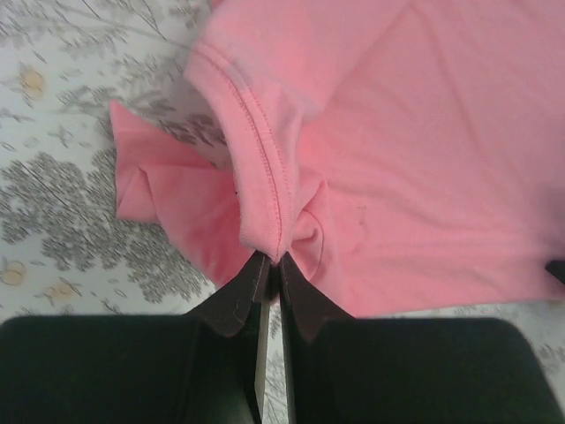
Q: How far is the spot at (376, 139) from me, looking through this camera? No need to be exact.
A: Maybe 0.29m.
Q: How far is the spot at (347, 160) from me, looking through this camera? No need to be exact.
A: Maybe 0.28m.
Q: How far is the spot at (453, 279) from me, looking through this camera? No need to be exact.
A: Maybe 0.33m.
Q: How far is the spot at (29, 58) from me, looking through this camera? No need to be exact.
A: Maybe 0.20m.
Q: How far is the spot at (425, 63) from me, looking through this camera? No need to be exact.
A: Maybe 0.29m.
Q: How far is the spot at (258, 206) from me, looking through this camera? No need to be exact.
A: Maybe 0.14m.
